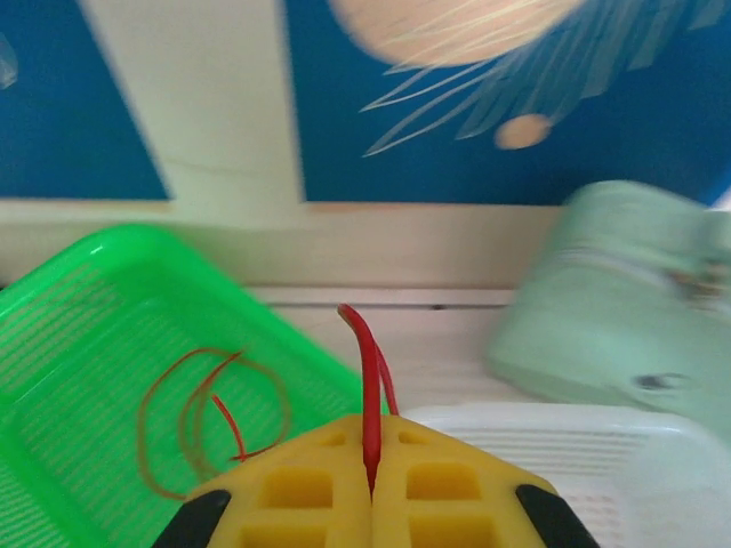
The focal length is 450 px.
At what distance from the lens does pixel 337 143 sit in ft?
1.24

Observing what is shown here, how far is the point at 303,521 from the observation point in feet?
0.19

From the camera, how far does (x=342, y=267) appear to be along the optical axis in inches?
20.66

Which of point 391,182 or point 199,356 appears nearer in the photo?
point 391,182

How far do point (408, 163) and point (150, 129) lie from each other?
216mm

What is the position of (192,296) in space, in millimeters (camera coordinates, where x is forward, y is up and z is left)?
(455, -23, 176)

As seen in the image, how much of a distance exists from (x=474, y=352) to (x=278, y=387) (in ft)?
0.70

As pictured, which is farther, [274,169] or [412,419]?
[274,169]

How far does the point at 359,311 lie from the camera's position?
529 mm

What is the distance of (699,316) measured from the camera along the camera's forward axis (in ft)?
0.89

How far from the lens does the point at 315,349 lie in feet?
1.25

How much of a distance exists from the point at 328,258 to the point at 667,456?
363mm

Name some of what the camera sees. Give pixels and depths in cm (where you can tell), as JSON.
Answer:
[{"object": "green tray", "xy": [69, 344], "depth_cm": 46.1}, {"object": "red wire", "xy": [368, 383]}]

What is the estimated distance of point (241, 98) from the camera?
34.1 cm

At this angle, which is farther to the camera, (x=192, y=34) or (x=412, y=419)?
(x=412, y=419)

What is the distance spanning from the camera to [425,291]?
0.55m

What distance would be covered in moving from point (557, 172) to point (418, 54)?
0.18 meters

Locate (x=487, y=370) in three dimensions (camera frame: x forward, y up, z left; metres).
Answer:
(0.476, -0.103, -0.128)
